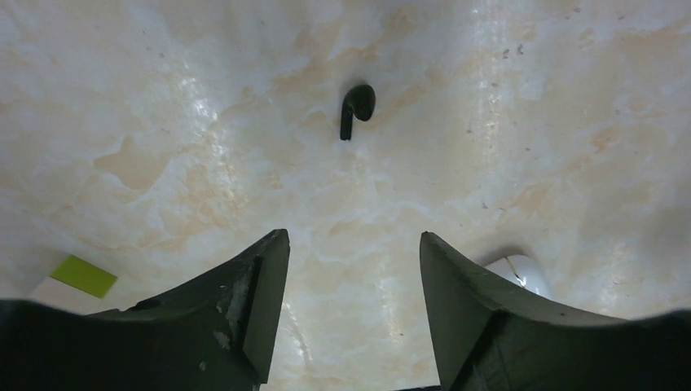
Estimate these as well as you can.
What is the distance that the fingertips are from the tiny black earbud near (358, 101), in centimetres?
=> about 7.0 centimeters
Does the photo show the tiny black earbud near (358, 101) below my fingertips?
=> no
